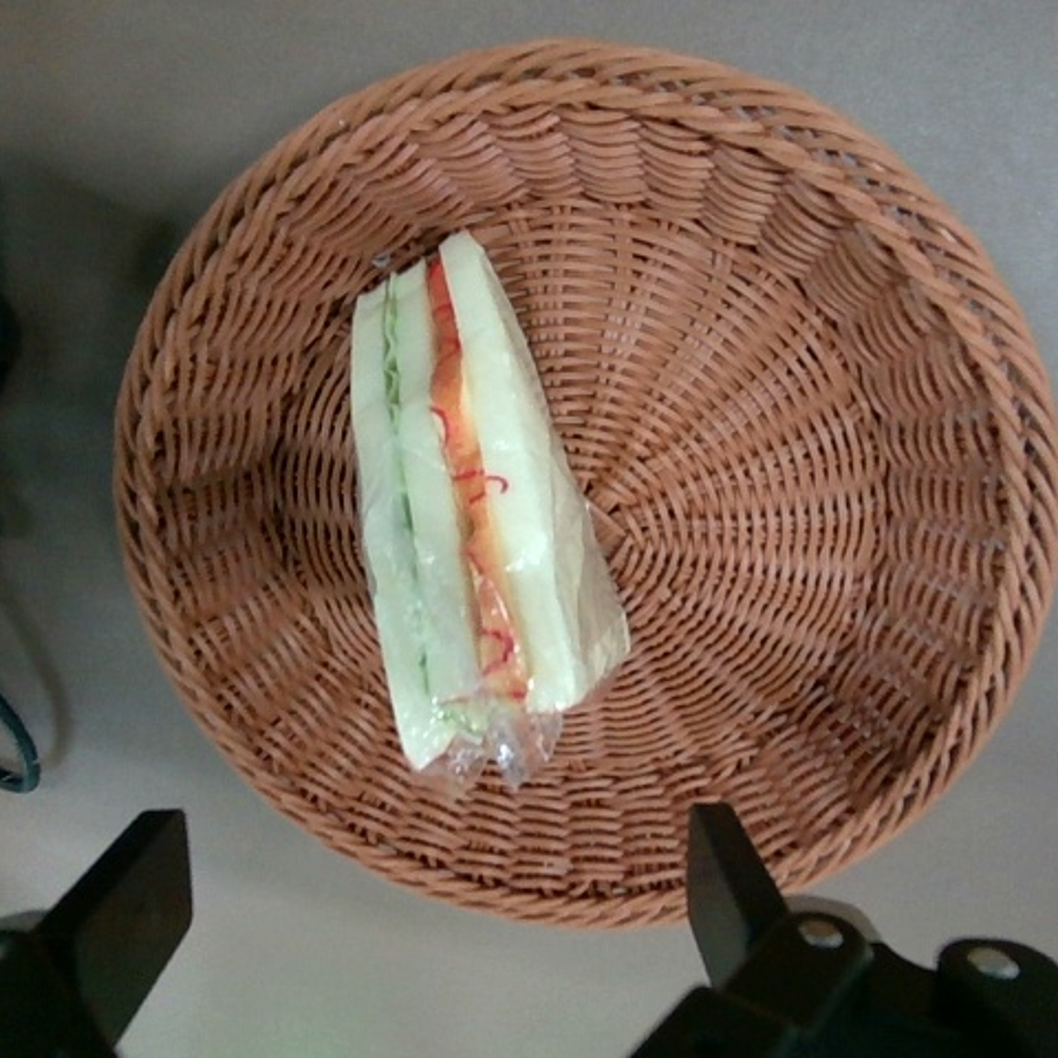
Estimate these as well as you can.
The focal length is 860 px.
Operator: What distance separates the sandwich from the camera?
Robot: 21.7 cm
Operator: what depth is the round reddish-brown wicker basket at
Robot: 27.9 cm
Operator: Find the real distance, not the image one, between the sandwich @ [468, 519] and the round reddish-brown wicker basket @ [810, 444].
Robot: 12.5 cm
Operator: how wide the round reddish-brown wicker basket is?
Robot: 28.5 cm
